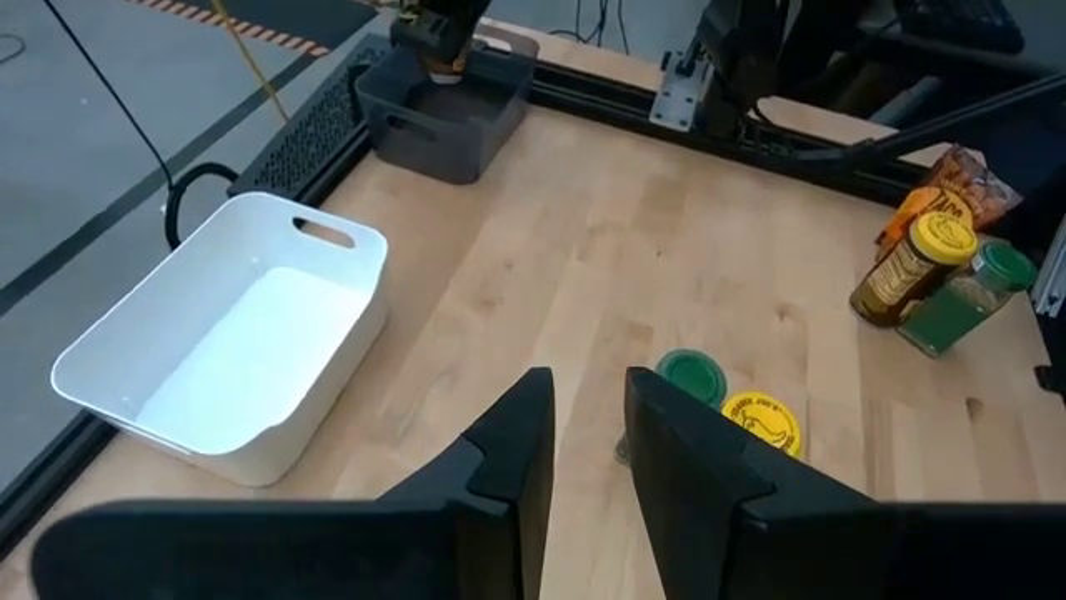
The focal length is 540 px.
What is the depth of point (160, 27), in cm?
225.6
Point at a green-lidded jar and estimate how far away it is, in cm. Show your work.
Location: (996, 275)
Edge pixels: (948, 279), (984, 318)
Apparent span = √((984 - 948)² + (318 - 279)²) = 53 px
Actual span ≈ 4.4 cm
Depth = focal length × actual span / apparent span = 540 × 4.4 / 53 = 44.8 cm
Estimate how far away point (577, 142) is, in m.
0.649
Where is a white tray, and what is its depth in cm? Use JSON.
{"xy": [212, 365], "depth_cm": 41.8}
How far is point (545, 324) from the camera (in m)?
0.480
